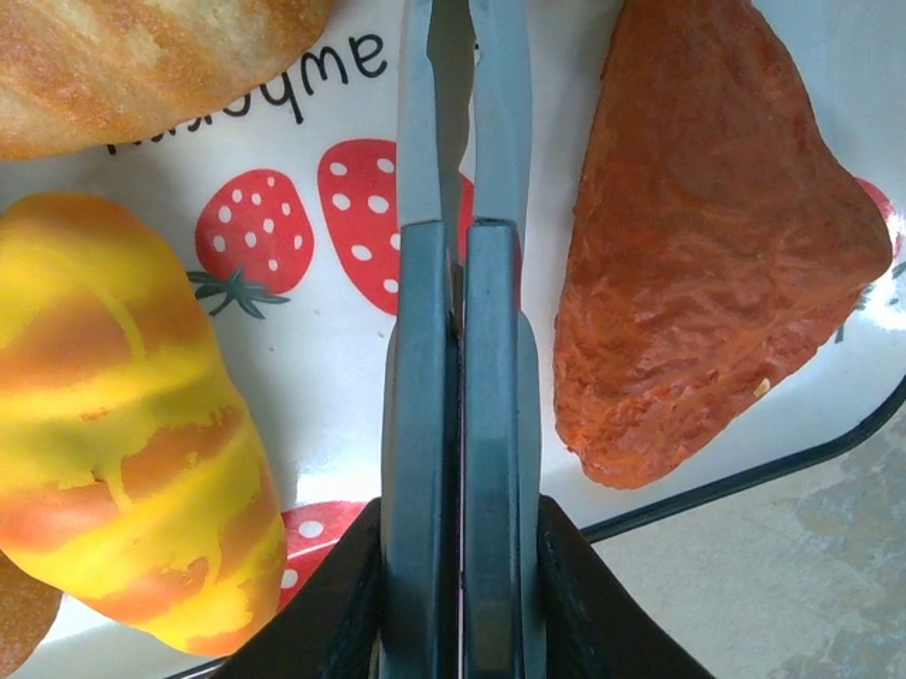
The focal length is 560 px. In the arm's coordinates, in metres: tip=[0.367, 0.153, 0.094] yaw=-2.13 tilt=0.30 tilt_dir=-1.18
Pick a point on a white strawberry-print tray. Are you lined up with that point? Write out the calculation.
White strawberry-print tray: at (269, 191)
Going straight down, the gripper lands at: (461, 525)
Offset right in the image ~ -0.041 m
Offset up in the image ~ 0.057 m
Image right, in the arm's axes = (cos(yaw), sin(yaw)) = (cos(-2.13), sin(-2.13)) = (-0.531, -0.848)
Image up, in the arm's axes = (-sin(yaw), cos(yaw)) = (0.848, -0.531)
Move = offset right * image right + offset up * image up = -0.041 * (-0.531, -0.848) + 0.057 * (0.848, -0.531) = (0.070, 0.005) m
New position = tip + move = (0.367, 0.153) + (0.070, 0.005) = (0.437, 0.158) m
Distance to move = sqrt(0.070**2 + 0.005**2) = 0.070 m
Lined up (within 0.02 m)? 0.070 >= 0.02, so no
